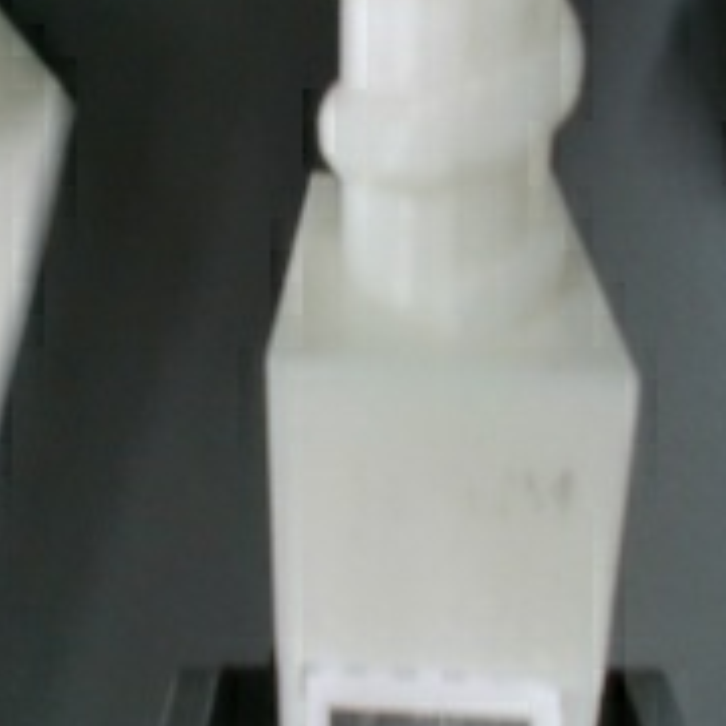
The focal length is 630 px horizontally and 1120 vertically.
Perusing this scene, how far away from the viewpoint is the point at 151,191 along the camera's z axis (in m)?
0.134

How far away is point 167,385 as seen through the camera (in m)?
0.144

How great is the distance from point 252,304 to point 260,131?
0.021m

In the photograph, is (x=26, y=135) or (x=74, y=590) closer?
(x=26, y=135)

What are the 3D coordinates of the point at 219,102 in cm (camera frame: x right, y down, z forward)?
(-2.9, -2.9, 12.8)

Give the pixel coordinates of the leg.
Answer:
(441, 413)

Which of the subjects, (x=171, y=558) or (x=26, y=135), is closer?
(x=26, y=135)

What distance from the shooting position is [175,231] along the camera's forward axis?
0.136 metres

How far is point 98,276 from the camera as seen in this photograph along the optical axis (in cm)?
14.0

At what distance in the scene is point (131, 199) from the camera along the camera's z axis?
135 mm

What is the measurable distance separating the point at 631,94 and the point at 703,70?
13 mm

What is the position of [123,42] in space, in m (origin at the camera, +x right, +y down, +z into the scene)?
(-0.047, -0.036, 0.127)

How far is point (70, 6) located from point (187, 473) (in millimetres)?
61

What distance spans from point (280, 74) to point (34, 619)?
103 mm

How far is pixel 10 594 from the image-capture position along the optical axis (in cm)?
16.2

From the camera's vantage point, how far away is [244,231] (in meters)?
0.134

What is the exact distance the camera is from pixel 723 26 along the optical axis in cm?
11.7
